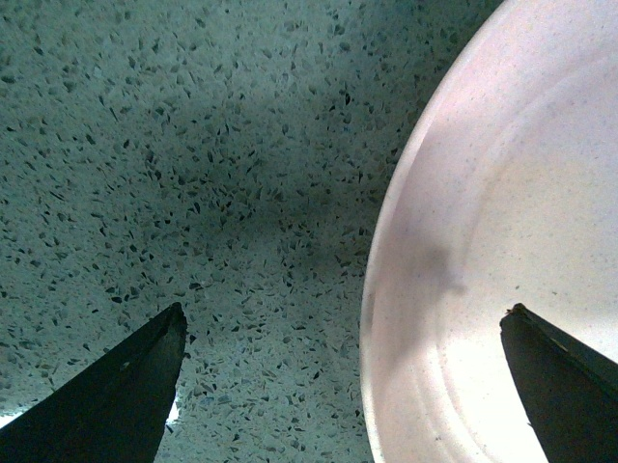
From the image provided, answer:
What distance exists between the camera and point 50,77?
10.1 cm

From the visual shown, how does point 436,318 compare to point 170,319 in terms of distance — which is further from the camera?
point 436,318

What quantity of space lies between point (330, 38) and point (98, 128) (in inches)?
2.69

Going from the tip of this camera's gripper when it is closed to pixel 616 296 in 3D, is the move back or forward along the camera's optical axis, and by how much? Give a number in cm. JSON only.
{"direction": "forward", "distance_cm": 2.0}

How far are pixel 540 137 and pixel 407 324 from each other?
6.8 cm

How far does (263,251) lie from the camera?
11.2 centimetres

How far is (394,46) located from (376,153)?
3.1cm

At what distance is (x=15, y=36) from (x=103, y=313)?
0.077m

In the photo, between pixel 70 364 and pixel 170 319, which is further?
pixel 70 364

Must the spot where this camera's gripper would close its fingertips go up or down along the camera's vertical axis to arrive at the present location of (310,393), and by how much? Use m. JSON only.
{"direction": "down", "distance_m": 0.027}

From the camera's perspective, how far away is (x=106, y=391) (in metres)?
0.068

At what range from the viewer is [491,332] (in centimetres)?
11.9

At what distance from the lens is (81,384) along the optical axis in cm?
6.9

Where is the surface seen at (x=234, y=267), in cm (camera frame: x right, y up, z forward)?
(-2.2, -0.9, 11.2)

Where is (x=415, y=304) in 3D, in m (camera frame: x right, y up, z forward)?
(0.031, -0.020, 0.112)

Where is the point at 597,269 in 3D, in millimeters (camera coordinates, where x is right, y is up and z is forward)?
(91, -10, 120)

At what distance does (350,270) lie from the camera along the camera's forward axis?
0.116 meters

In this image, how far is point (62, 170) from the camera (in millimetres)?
104

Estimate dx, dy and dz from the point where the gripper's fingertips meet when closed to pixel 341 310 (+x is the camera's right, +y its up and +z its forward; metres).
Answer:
(0.001, -0.001, 0.015)

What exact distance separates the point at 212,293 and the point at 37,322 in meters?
0.050

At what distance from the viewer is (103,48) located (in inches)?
4.00

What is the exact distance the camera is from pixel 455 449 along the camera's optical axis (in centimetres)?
12.1

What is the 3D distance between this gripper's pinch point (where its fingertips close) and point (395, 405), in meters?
0.028

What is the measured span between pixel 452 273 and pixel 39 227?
119 mm
